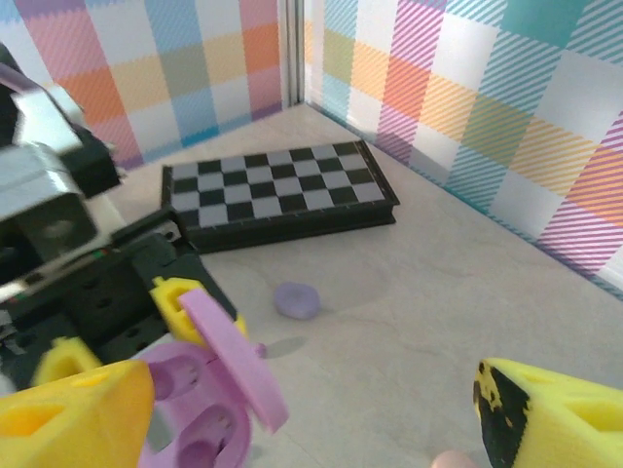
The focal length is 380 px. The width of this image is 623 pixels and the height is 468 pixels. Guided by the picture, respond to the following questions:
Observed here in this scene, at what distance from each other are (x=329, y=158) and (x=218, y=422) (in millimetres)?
563

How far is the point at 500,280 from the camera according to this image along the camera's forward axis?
0.531m

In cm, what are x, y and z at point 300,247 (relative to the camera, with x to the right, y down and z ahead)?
(-1.0, 1.8, 57.4)

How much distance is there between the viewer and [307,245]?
1.892 ft

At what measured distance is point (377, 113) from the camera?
74.3cm

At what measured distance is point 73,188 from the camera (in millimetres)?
123

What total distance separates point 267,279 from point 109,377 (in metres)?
0.454

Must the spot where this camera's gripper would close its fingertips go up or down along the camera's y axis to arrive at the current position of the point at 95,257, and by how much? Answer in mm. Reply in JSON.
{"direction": "up", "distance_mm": 25}

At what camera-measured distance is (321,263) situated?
55.2cm

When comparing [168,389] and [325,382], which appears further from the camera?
[325,382]

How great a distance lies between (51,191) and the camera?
0.118 metres

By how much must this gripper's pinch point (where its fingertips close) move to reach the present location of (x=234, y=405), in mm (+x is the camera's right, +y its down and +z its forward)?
(-28, 27, 46)

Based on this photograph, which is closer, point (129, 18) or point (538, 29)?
point (538, 29)

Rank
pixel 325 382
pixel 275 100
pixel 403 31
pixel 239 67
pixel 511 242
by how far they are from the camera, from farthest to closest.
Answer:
pixel 275 100
pixel 239 67
pixel 403 31
pixel 511 242
pixel 325 382

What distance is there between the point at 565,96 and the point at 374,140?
1.176 feet

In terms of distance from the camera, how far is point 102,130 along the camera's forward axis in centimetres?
68.9

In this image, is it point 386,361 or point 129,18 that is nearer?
point 386,361

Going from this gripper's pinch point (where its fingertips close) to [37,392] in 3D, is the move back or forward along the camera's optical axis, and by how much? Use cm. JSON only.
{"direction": "back", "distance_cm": 1.9}

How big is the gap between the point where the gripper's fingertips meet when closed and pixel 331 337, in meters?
0.391

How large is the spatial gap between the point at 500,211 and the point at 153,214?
1.903 feet

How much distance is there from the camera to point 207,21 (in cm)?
69.9

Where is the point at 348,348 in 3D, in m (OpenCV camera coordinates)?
(0.051, 0.136, 0.461)

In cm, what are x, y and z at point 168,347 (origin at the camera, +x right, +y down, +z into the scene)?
(-5.5, 4.5, 15.1)

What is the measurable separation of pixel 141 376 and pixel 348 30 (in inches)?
29.64

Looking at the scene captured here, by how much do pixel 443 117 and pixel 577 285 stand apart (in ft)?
1.050

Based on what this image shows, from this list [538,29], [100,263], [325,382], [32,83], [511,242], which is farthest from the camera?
[511,242]

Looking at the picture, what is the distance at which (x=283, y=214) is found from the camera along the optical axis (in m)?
0.563
